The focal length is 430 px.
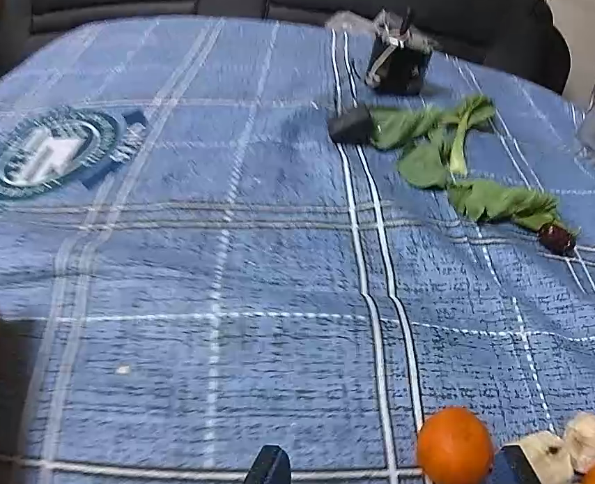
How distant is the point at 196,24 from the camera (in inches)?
19.69

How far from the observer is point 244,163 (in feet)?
0.93

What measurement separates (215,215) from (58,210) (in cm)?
10.5

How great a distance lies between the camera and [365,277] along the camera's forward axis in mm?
216

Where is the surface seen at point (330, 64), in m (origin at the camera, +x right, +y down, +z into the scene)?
(0.026, -0.193, 0.437)

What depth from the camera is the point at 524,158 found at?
0.35 metres

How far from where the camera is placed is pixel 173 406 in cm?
16.0

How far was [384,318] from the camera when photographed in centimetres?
19.6

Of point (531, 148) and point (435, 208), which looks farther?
point (531, 148)

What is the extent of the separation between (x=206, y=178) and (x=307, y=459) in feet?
0.60

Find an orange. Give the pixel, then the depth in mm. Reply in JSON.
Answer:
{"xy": [456, 448], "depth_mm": 132}

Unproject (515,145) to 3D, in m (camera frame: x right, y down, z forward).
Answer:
(0.200, -0.102, 0.367)

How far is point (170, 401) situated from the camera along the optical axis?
16.1 centimetres

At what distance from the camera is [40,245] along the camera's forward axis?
0.22 meters

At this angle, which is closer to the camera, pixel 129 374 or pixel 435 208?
pixel 129 374

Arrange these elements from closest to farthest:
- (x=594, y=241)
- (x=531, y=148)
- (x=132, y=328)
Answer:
(x=132, y=328), (x=594, y=241), (x=531, y=148)

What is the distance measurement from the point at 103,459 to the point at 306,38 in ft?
1.60

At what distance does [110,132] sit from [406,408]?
286mm
